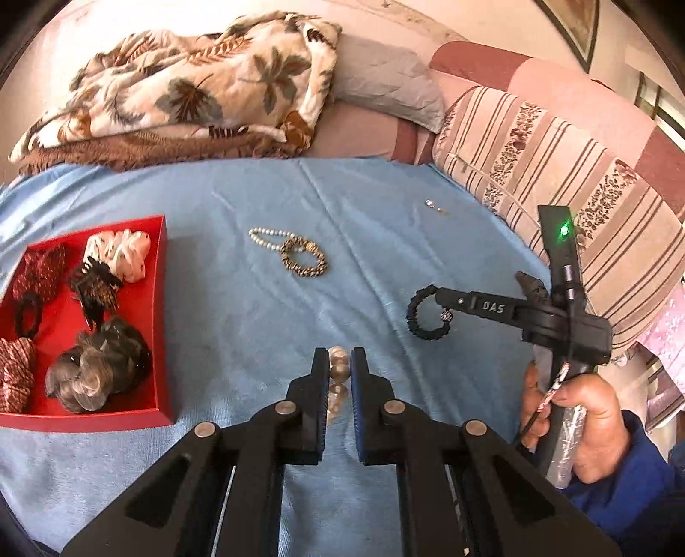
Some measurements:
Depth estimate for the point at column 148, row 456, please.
approx. 12.0 cm
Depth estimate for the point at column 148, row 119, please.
approx. 32.7 cm
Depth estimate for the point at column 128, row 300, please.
approx. 20.0 cm
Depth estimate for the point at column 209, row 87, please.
approx. 34.9 cm
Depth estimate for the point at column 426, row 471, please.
approx. 5.1 cm
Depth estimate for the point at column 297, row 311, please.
approx. 25.5 cm
